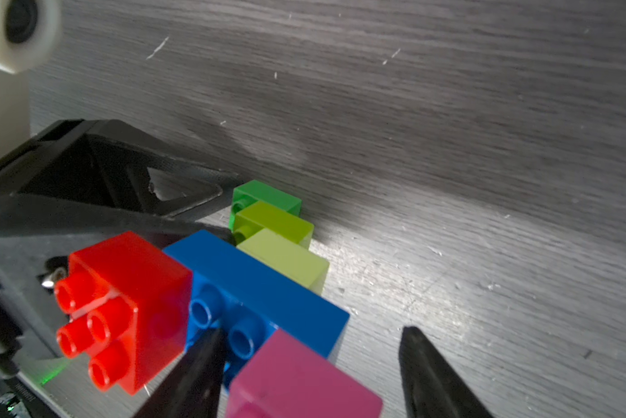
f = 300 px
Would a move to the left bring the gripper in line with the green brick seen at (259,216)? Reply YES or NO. YES
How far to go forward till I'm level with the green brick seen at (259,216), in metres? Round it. The green brick seen at (259,216): 0.05 m.
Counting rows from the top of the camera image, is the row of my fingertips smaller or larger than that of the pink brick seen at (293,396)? The row number is smaller for the fingertips.
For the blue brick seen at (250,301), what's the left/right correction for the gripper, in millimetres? Roughly 21 mm left.
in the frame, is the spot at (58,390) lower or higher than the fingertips The spot at (58,390) is lower in the frame.
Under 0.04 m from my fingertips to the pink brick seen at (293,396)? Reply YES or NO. YES
